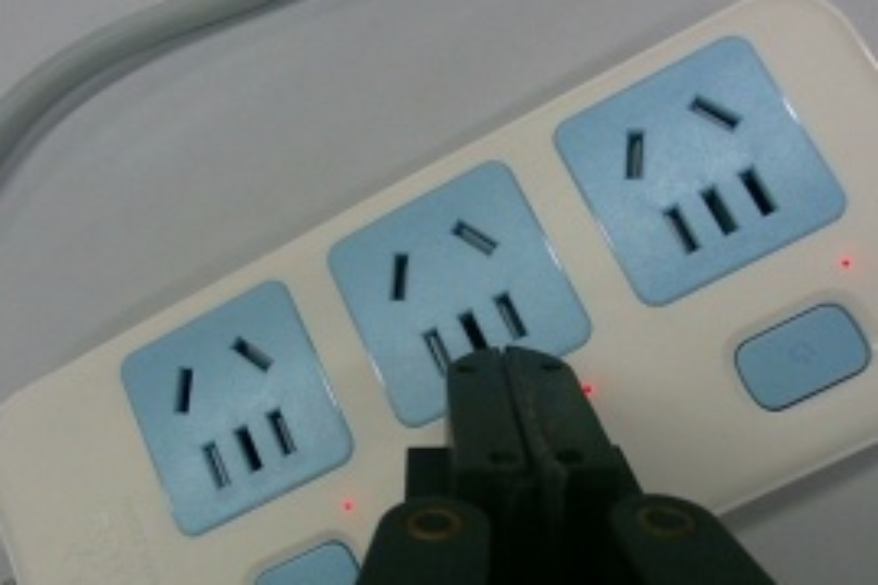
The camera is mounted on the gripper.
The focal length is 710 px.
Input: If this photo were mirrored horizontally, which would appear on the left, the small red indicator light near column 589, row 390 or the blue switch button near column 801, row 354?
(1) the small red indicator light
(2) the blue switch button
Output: 2
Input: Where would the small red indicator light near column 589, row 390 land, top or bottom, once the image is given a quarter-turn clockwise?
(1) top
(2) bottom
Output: 2
